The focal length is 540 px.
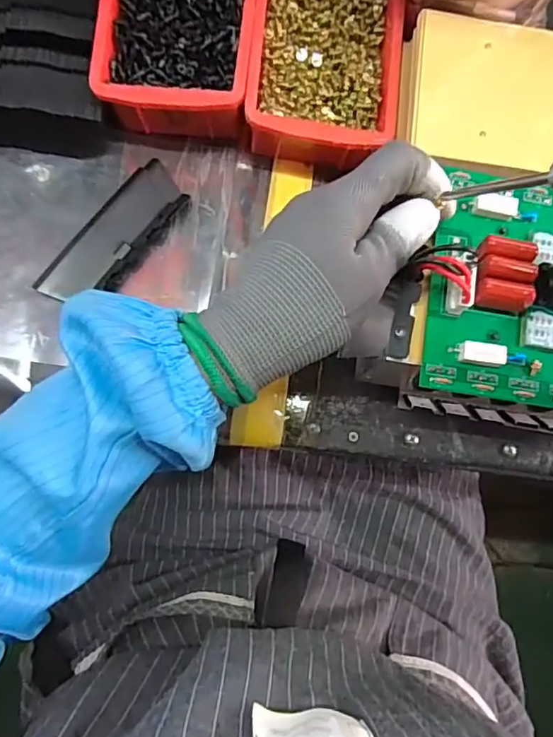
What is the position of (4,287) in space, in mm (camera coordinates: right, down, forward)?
(-183, -55, 371)

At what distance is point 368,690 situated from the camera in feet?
0.95

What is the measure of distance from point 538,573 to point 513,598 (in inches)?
3.09

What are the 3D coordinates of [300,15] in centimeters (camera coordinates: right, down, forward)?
(1.7, -23.9, 37.1)

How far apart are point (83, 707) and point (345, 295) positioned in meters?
0.25

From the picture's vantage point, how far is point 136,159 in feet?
1.28

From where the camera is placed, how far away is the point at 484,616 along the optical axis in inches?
19.98

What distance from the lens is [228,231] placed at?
0.39m

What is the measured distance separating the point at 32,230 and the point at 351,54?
9.85 inches

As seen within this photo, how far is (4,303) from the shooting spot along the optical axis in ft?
1.21

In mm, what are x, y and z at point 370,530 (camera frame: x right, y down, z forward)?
(90, 155, 513)

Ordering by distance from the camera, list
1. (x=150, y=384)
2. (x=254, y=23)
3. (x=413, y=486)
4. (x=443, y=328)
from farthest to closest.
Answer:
(x=413, y=486) → (x=254, y=23) → (x=443, y=328) → (x=150, y=384)

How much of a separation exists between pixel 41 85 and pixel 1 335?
0.16 metres

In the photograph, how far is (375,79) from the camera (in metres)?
0.36

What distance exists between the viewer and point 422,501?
49.8 cm

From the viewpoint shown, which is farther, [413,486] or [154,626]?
[413,486]

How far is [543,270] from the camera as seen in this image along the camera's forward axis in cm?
28.4

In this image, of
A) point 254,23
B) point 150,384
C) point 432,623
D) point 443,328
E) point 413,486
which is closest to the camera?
point 150,384

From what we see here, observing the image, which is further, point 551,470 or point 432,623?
point 432,623

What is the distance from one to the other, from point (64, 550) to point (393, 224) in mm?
230

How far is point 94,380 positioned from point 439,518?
374mm

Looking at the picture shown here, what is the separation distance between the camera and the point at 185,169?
0.39 meters

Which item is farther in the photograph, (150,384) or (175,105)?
(175,105)
